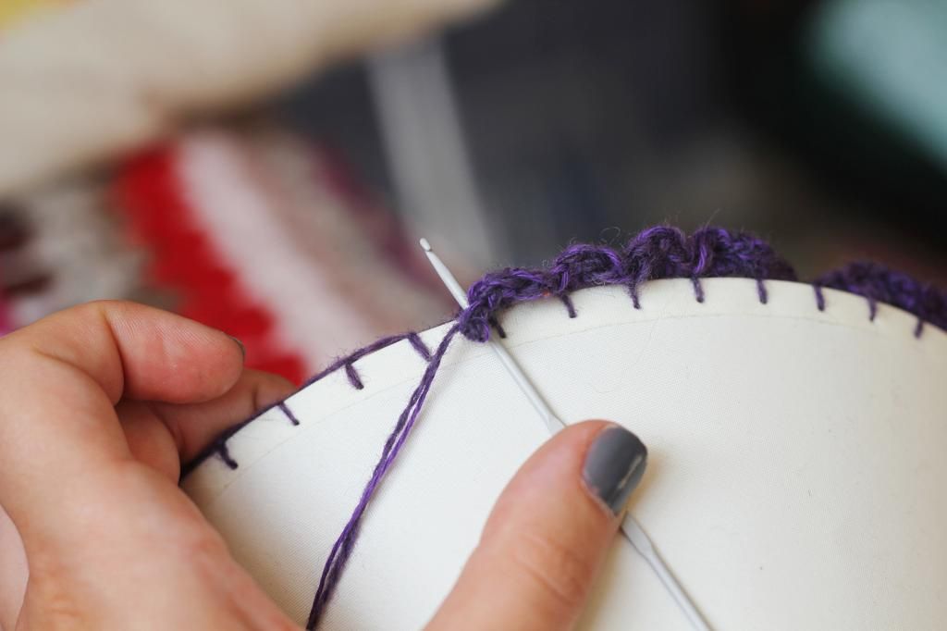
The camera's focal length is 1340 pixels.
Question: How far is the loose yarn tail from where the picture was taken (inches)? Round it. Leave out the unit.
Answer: 8

